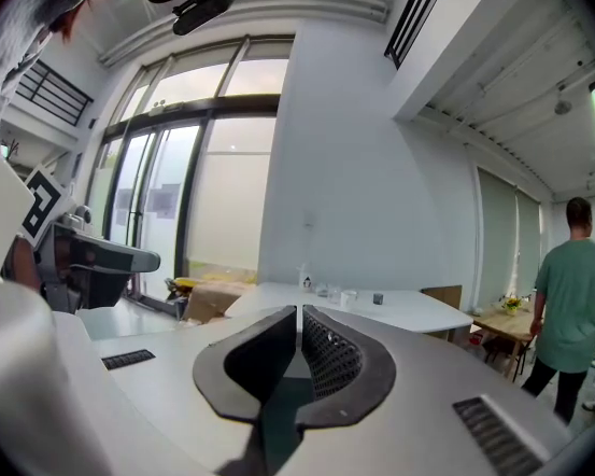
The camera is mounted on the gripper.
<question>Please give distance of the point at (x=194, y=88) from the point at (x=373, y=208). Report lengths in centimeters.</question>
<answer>About 282.5cm.</answer>
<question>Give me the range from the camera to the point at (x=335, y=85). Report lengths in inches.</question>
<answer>49.9in or so.</answer>
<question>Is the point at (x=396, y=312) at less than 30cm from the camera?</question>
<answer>No</answer>
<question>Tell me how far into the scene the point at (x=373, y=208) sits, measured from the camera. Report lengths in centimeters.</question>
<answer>Its depth is about 125.6cm.</answer>
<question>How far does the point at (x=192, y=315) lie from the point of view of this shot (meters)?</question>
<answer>Estimated at 0.904m.</answer>
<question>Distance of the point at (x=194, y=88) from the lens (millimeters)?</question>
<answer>Roughly 1539mm from the viewpoint.</answer>
